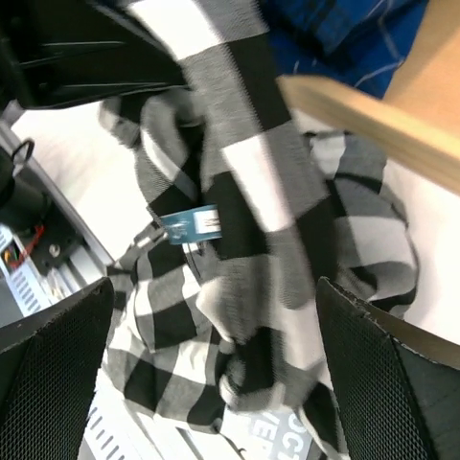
If you had to point to where the blue plaid shirt seen at (x=355, y=42) isn't, would you point right or left of centre?
=> left
To centre the check cloth seen at (x=302, y=219) by trimming the frame, which side should I trim, right or left?
=> left
Which border of the image, left or right, is nearer to the check cloth seen at (x=302, y=219)?
=> right
